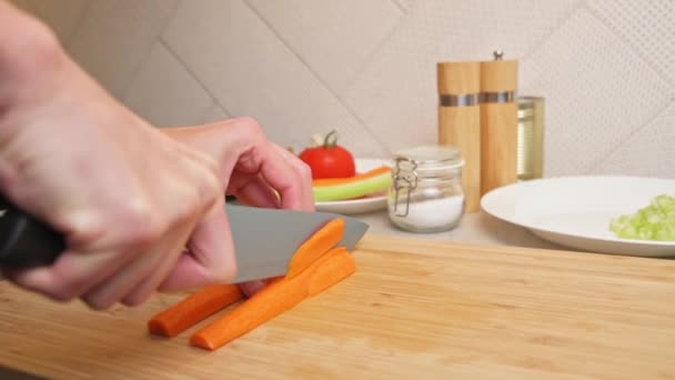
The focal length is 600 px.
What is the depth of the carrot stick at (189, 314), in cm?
64.6
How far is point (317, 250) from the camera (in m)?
0.714
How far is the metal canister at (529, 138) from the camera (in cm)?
108.8
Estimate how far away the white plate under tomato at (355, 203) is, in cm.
102.5
